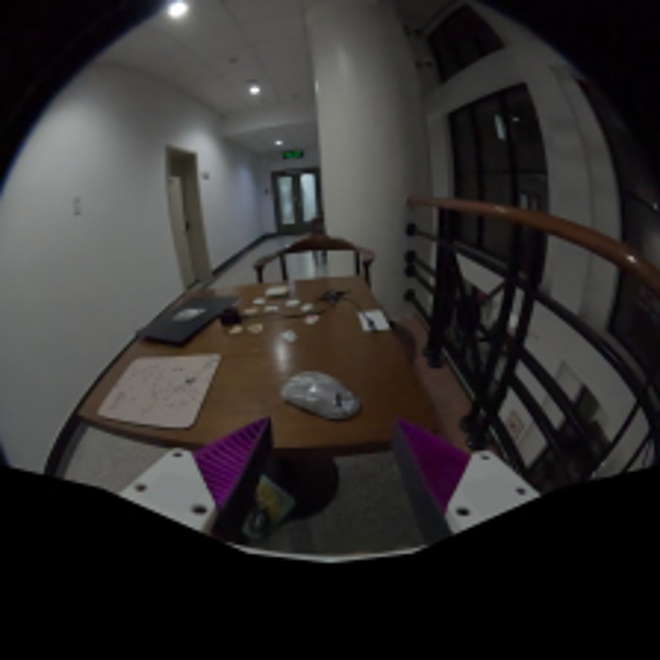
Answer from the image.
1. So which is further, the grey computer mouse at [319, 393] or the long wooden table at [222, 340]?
the long wooden table
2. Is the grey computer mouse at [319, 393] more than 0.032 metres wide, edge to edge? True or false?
true
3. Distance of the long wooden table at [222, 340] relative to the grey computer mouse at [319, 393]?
0.333 metres
